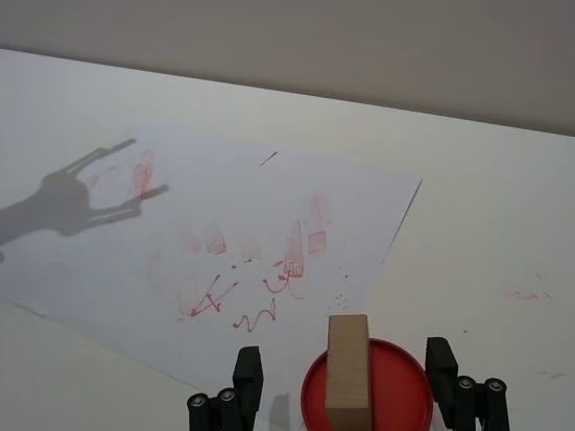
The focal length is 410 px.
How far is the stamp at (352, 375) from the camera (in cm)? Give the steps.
Actual size ≈ 1.8 cm
Edge pixels: (327, 375), (369, 375)
Apparent size = 369 − 327 = 42 px
Distance = focal length × actual size / apparent size = 410 × 1.8 / 42 = 17.6 cm
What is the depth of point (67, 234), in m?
0.312
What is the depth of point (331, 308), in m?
0.254
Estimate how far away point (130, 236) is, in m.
0.307
